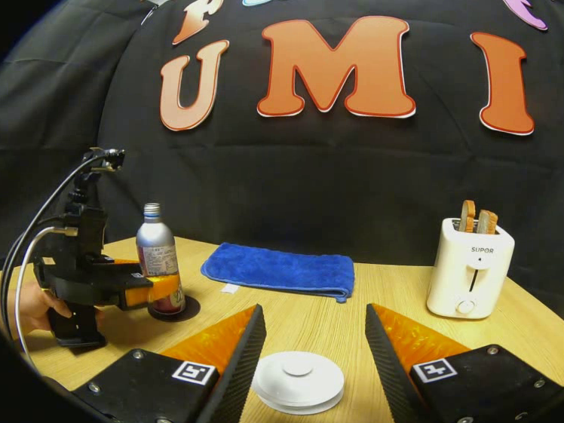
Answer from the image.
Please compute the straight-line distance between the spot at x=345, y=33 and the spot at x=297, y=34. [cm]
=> 12.0 centimetres
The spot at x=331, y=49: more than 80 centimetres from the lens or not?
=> no
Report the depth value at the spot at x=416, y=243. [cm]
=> 48.9 centimetres
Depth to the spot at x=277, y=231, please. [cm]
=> 61.0 centimetres
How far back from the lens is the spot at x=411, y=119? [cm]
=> 41.5 centimetres
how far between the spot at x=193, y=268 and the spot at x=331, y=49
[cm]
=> 65.3 centimetres
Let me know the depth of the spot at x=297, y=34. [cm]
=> 43.8 centimetres
